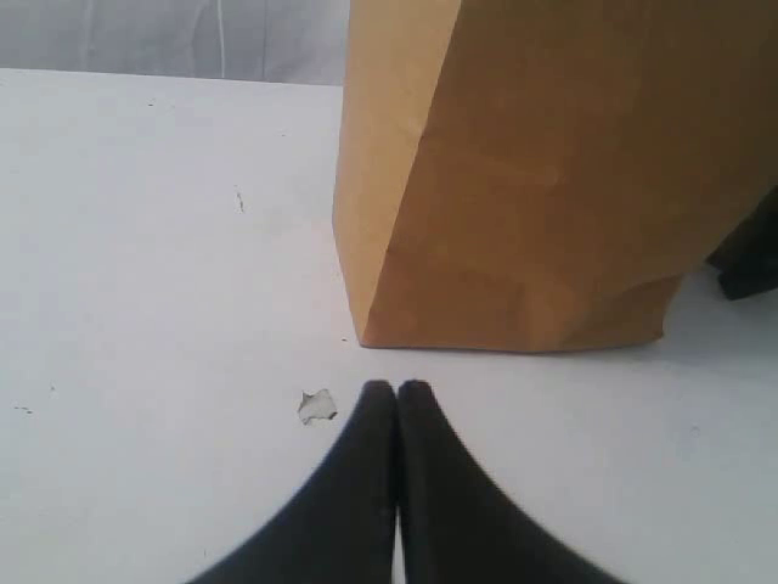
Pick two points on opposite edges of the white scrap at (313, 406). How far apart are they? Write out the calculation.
True size ≈ 2.0 cm
Endpoints: (298, 410), (334, 402)
Size in the image = √((334 − 298)² + (410 − 402)²) = 37 px
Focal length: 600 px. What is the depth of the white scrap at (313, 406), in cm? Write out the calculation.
Depth = focal length × true size ÷ size in the image = 600 × 2.0 ÷ 37 = 32.4 cm
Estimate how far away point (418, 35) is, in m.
0.246
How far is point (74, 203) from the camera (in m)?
0.421
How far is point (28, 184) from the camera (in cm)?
43.1
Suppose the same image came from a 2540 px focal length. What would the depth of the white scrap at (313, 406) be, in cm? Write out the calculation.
Depth = focal length × true size ÷ size in the image = 2540 × 2.0 ÷ 37 = 137.3 cm
